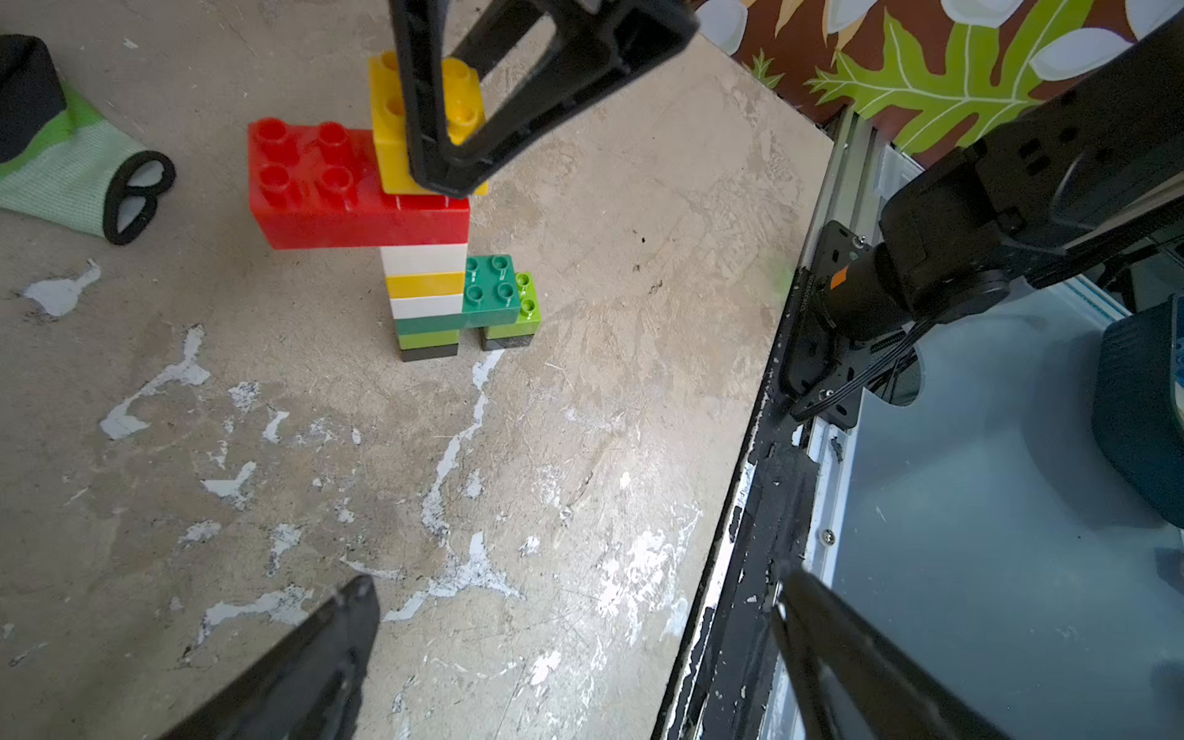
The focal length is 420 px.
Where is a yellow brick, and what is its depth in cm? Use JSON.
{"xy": [438, 283], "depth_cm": 17.9}
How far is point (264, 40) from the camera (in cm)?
29.2
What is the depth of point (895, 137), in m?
0.523
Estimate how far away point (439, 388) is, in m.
0.253
